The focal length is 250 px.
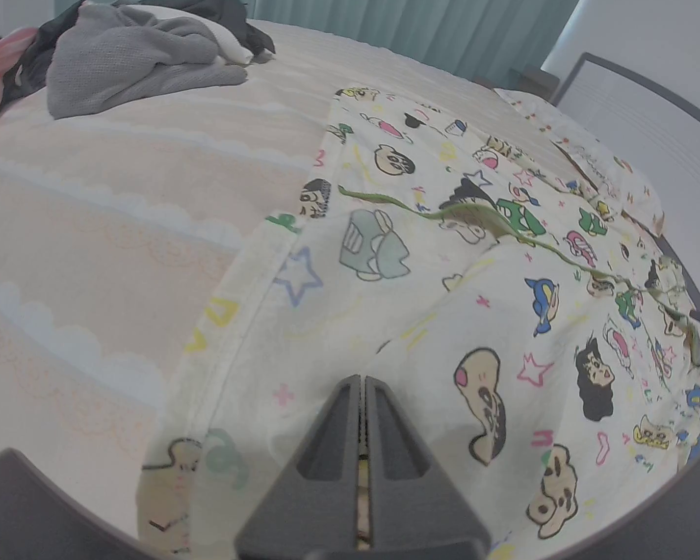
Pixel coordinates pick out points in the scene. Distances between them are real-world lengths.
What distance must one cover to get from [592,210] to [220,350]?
0.456 m

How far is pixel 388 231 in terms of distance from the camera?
0.144 meters

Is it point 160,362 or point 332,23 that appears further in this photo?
point 332,23

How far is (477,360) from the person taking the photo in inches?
3.86

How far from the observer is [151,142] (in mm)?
142

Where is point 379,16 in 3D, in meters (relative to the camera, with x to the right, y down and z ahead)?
(0.133, -1.288, 0.851)

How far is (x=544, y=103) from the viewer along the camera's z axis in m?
0.624

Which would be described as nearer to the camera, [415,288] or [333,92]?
[415,288]

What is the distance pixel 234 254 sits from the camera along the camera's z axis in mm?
115

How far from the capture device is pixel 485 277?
129 millimetres

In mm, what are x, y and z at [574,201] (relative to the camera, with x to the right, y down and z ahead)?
(287, -92, 244)

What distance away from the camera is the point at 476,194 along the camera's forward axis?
6.82 inches

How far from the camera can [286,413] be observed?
84 millimetres

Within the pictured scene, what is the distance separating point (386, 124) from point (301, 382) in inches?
9.85

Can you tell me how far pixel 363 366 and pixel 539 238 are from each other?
0.562 ft

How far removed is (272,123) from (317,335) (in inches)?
7.19

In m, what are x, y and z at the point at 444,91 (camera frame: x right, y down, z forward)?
(0.235, -0.467, 0.505)

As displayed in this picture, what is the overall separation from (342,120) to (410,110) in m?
0.113

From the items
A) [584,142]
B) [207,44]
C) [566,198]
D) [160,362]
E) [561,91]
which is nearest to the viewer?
[160,362]

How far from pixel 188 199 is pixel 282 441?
12.8cm

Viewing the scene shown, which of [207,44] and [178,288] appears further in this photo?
[207,44]

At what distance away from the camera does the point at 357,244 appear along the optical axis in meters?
0.130

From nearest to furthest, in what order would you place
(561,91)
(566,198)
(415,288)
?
1. (415,288)
2. (566,198)
3. (561,91)
